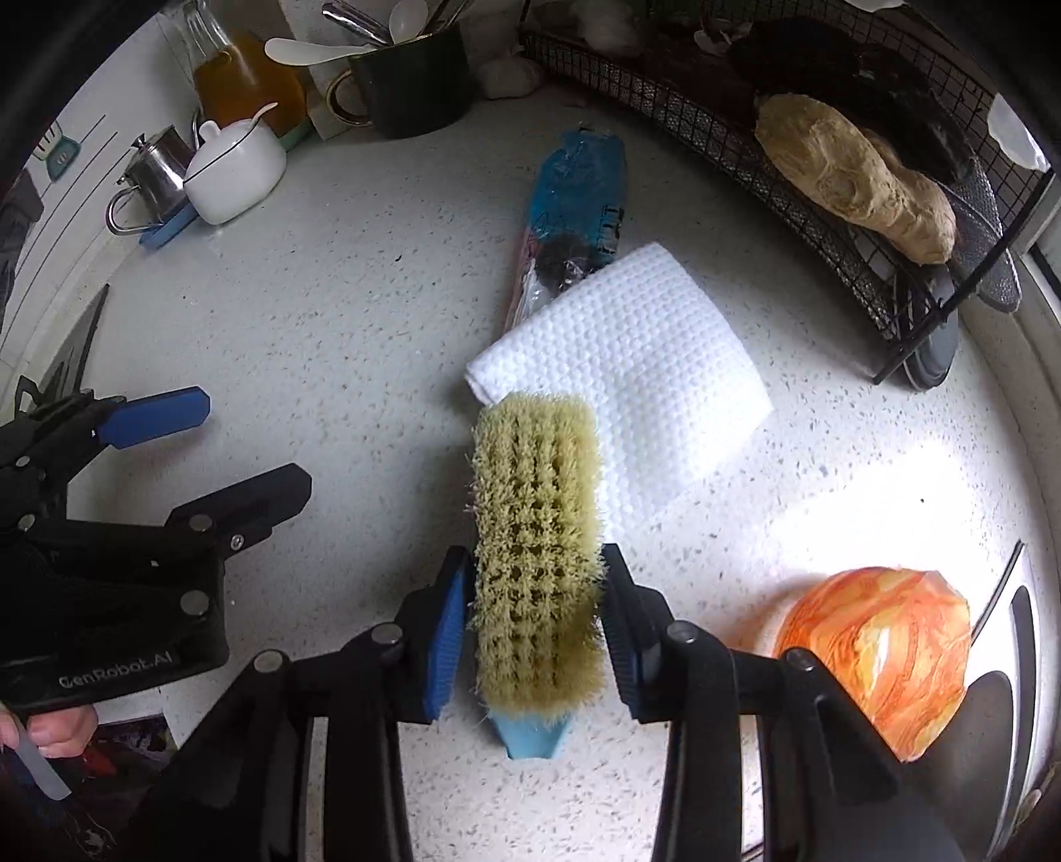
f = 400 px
From where this photo was taken, how far away is the scrubbing brush @ [536, 462]?
Answer:
0.099m
how far away is the white textured paper towel from the camera in this shot
Answer:
0.128m
Find the true width of the scrubbing brush @ [536, 462].
Answer:
0.030m
